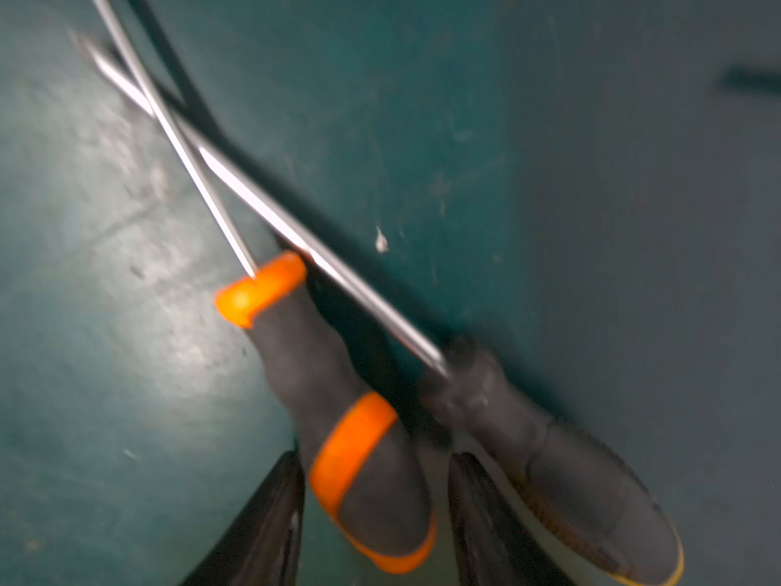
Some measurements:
Relative to where the gripper currently aims, the orange-and-black handle located at (x=355, y=446) lies 6mm left and 24mm up.
The lateral offset of the screwdriver located at (x=583, y=493) from the gripper fingertips is 53mm right.
